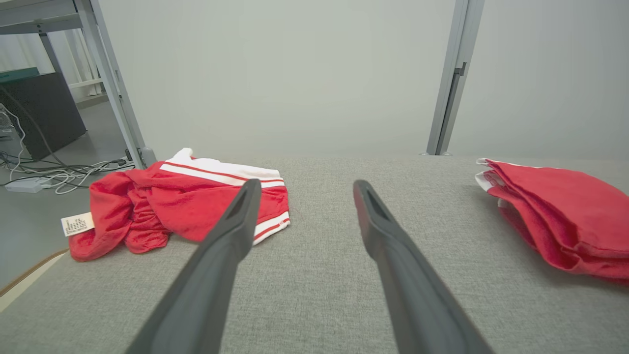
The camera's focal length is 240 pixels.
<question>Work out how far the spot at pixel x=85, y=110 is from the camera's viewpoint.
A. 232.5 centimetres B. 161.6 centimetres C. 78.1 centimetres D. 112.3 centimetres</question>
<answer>A. 232.5 centimetres</answer>
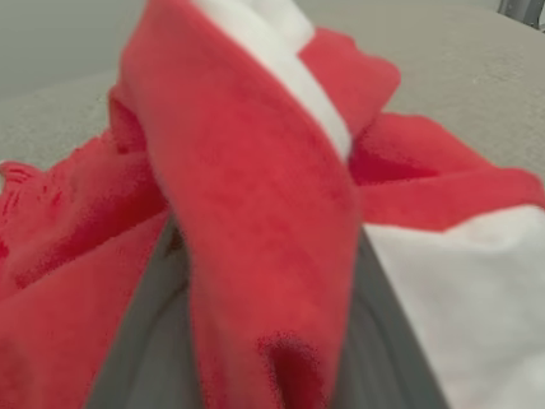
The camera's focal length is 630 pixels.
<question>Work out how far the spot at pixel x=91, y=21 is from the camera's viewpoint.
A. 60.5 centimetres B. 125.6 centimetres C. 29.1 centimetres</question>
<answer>A. 60.5 centimetres</answer>
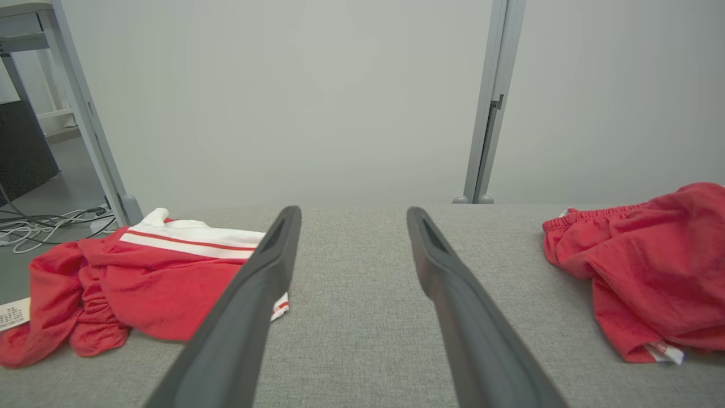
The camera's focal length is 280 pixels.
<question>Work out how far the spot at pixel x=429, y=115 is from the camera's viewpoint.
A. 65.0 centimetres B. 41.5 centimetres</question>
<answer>A. 65.0 centimetres</answer>
